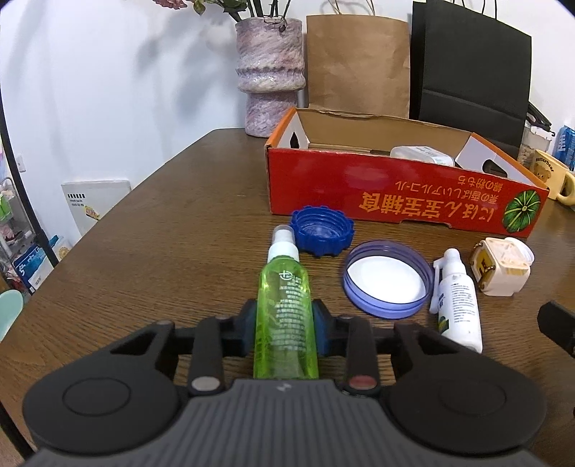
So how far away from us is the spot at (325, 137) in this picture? 42.7 centimeters.
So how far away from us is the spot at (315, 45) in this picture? 42.7 centimeters.
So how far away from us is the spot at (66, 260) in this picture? 21.3 centimeters.
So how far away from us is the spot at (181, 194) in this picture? 31.4 centimeters.
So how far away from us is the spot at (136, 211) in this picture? 28.4 centimeters.
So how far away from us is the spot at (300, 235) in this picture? 20.7 centimeters.
